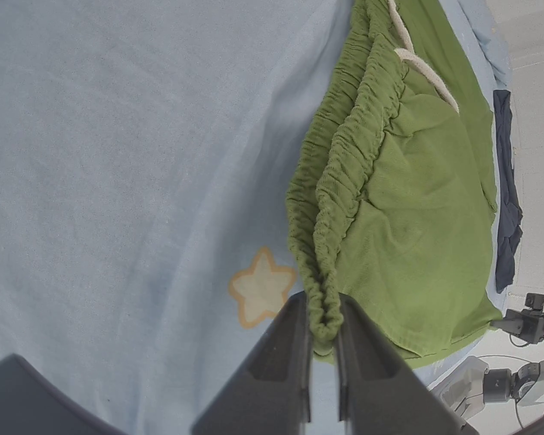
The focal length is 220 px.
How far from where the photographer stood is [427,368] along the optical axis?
8.61 inches

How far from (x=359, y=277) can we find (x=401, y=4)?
8.42 inches

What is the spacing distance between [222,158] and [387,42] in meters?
0.114

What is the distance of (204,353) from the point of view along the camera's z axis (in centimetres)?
9.5

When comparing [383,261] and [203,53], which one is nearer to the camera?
[203,53]

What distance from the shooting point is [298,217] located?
0.096 meters

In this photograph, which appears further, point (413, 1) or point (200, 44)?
point (413, 1)

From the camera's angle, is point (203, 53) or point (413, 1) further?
point (413, 1)

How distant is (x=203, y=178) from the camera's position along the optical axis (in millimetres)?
90

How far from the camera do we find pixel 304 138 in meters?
0.110

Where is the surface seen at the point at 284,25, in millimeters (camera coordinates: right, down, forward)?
(2, -105, 96)

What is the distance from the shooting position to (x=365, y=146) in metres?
0.095

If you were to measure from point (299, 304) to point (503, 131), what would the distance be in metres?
0.769

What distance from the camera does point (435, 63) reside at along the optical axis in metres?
0.135

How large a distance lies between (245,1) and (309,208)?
4.43 inches

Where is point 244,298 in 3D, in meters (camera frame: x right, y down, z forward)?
(-0.013, 0.037, 0.103)

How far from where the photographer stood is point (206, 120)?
0.088 m

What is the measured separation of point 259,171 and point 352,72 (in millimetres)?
75

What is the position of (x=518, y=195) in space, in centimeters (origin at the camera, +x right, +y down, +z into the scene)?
(103.4, -4.5, 58.6)

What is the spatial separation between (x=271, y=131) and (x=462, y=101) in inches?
8.46

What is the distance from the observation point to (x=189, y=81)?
3.23 inches
